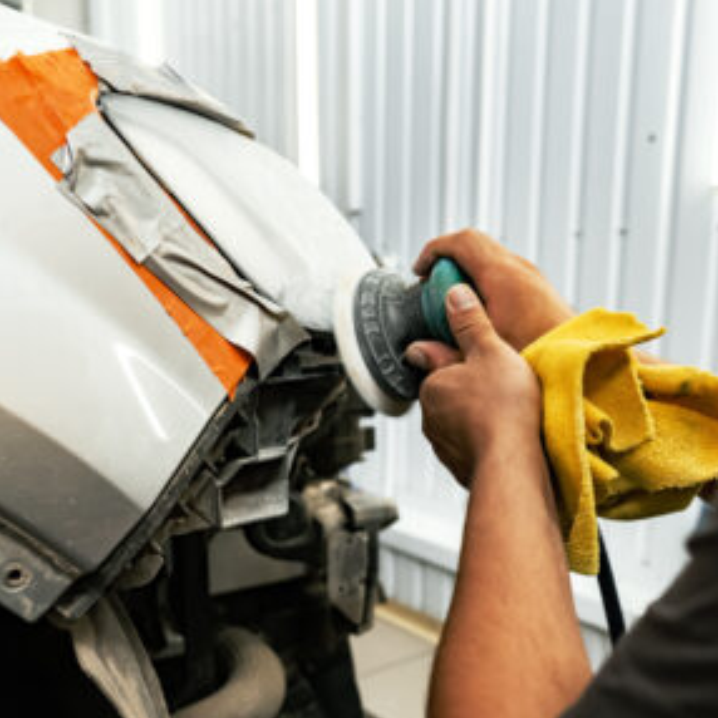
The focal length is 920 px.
Determine the distance from the orange masking tape at <48, 129> to pixel <21, 294>. In millimetres, please. Number only.
190
what depth is the orange masking tape at
In millimetres, please. Number only.
872
In three-dimensional space, how far apart are pixel <79, 305> and pixel <58, 601>? In millimetres, please. Number only.
261
